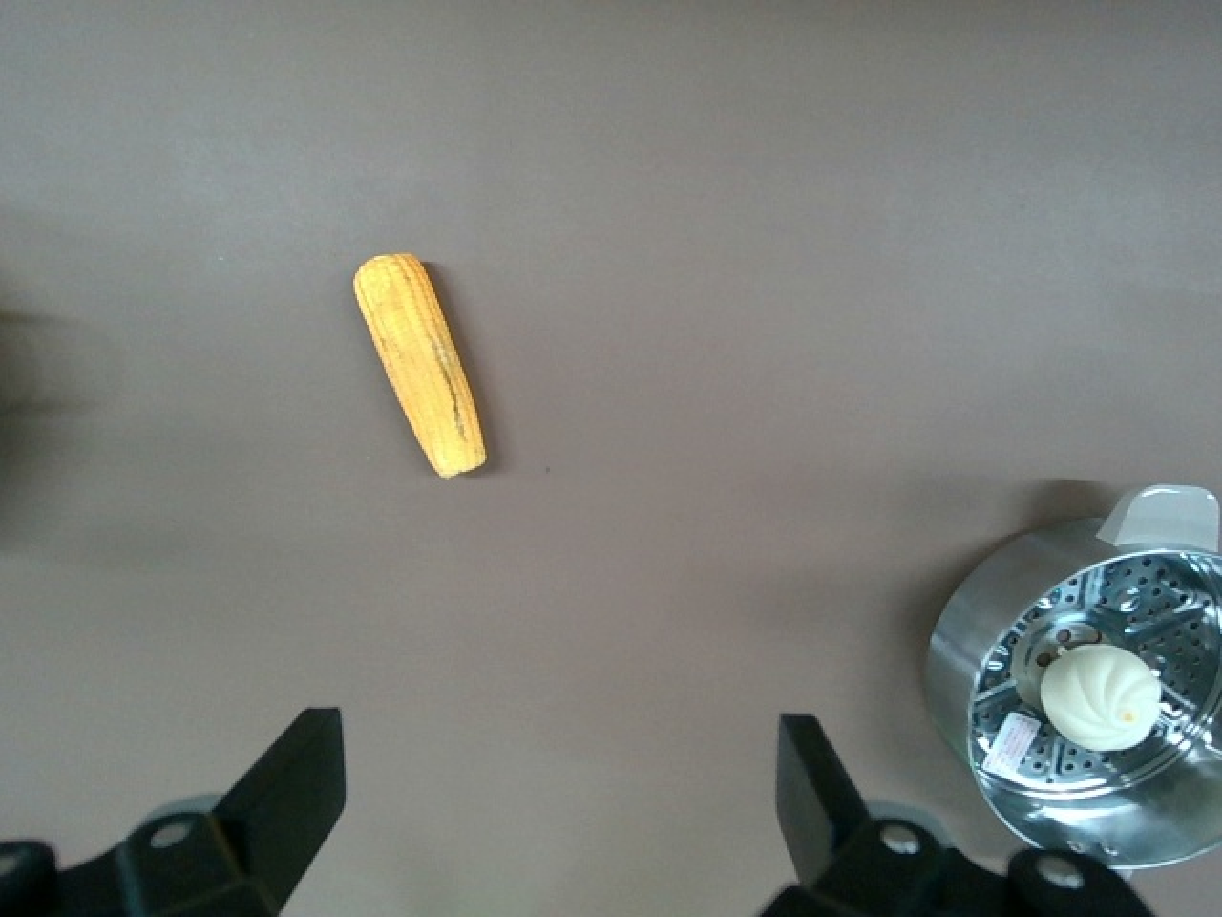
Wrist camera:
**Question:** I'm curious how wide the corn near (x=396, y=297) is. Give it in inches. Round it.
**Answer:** 2

